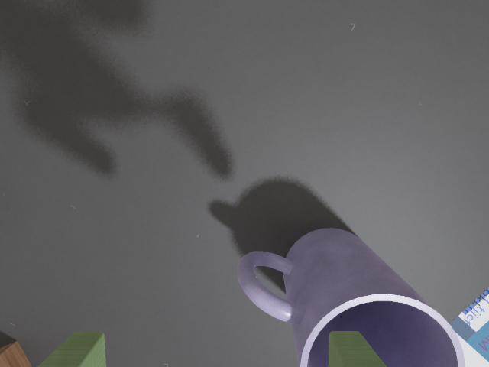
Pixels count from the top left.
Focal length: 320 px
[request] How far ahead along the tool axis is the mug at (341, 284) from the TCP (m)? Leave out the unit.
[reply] 0.051
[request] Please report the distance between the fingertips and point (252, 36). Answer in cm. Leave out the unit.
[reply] 20.9
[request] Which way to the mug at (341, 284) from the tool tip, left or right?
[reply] right
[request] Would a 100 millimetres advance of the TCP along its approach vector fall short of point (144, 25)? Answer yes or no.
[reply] yes
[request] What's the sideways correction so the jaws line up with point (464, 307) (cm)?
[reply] right 18.0
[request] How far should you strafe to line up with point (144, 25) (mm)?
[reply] left 64
